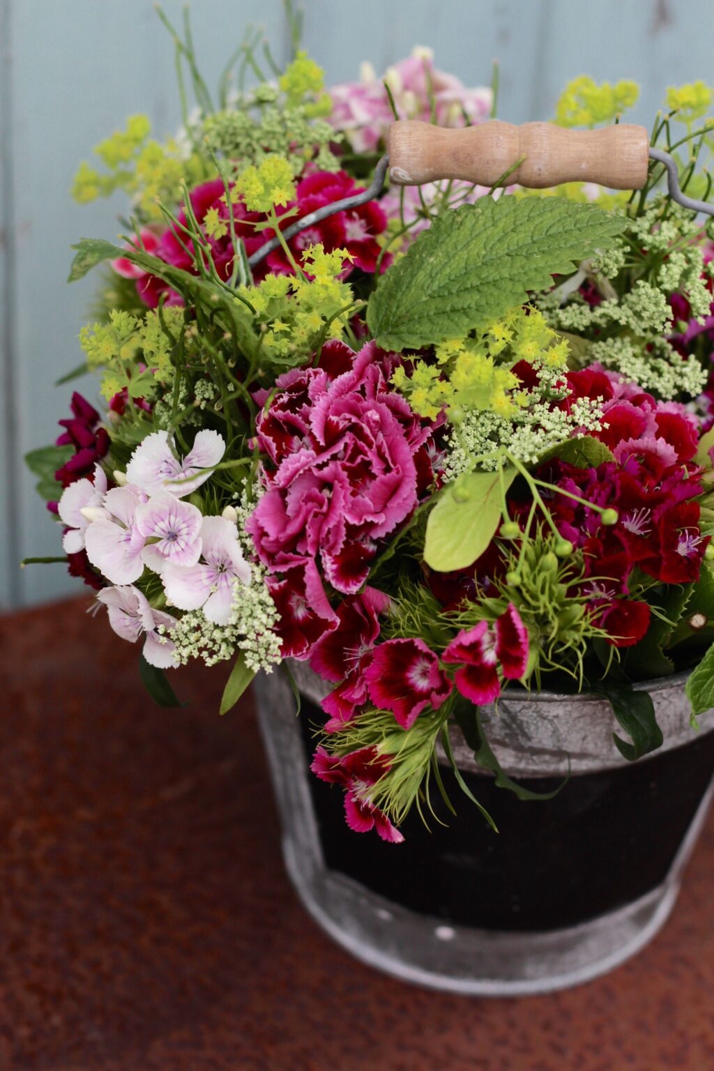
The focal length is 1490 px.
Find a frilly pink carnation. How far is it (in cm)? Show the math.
Position in the image: (337, 466)
Edges: (324, 575), (367, 344)
Span in the image = √((367 − 324)² + (575 − 344)²) = 235 px
True span ≈ 7.7 cm
Distance = focal length × true span ÷ span in the image = 1490 × 7.7 ÷ 235 = 48.8 cm
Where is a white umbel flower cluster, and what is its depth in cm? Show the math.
Position in the image: (242, 617)
Edges: (225, 659), (244, 487)
Span in the image = √((244 − 225)² + (659 − 487)²) = 173 px
True span ≈ 5.7 cm
Distance = focal length × true span ÷ span in the image = 1490 × 5.7 ÷ 173 = 49.1 cm
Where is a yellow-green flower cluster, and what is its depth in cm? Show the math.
Position in the image: (482, 369)
Edges: (409, 401), (555, 337)
Span in the image = √((555 − 409)² + (401 − 337)²) = 159 px
True span ≈ 5.3 cm
Distance = focal length × true span ÷ span in the image = 1490 × 5.3 ÷ 159 = 49.7 cm
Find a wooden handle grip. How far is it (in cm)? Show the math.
Position in the image: (510, 147)
Edges: (390, 151), (647, 157)
Span in the image = √((647 − 390)² + (157 − 151)²) = 257 px
True span ≈ 8.7 cm
Distance = focal length × true span ÷ span in the image = 1490 × 8.7 ÷ 257 = 50.4 cm
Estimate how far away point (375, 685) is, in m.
0.484
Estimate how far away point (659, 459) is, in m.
0.495
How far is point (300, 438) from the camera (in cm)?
49.5
